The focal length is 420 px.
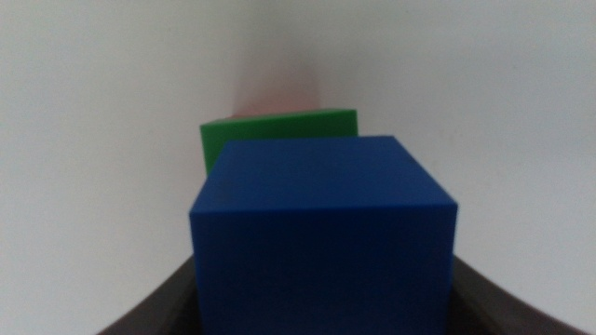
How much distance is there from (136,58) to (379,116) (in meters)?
0.133

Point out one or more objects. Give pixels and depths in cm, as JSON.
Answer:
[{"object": "green cube", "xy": [280, 131], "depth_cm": 15.0}, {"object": "blue cube", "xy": [321, 234], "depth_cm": 9.1}]

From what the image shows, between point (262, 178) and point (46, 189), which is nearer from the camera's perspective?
point (262, 178)

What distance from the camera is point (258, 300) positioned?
0.093 m

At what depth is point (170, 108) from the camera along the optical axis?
0.228 metres

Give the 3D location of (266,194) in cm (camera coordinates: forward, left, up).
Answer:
(9.6, 0.8, -0.6)

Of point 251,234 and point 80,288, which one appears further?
point 80,288

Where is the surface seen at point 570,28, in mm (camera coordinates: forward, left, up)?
(226, -144, 76)

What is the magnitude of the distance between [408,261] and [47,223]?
218mm

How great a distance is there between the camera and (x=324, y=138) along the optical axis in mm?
139

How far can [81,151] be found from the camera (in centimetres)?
22.9

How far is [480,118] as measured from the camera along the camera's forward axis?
9.14 inches

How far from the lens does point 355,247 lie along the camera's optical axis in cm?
9.2

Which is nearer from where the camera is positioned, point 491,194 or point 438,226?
point 438,226

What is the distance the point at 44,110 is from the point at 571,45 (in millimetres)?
284

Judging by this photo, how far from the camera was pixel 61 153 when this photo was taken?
0.229m

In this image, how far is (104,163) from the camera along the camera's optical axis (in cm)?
23.1

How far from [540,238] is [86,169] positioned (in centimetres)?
25.8
